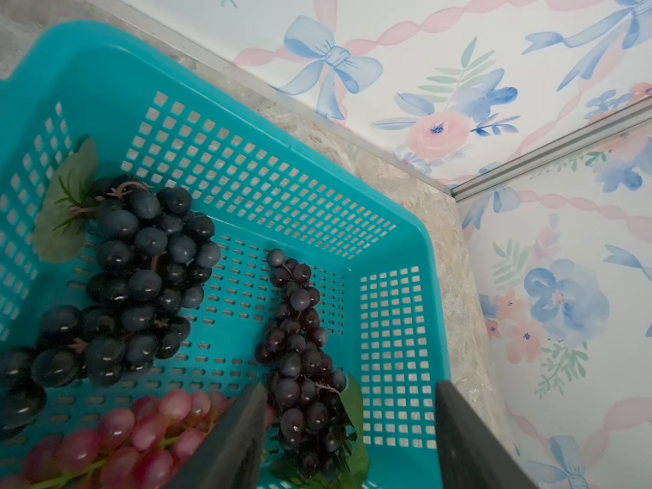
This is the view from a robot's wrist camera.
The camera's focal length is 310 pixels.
jaw alignment to the teal basket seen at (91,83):
left by 0.148 meters, up by 0.072 meters
the teal basket depth estimate:
0.177 meters
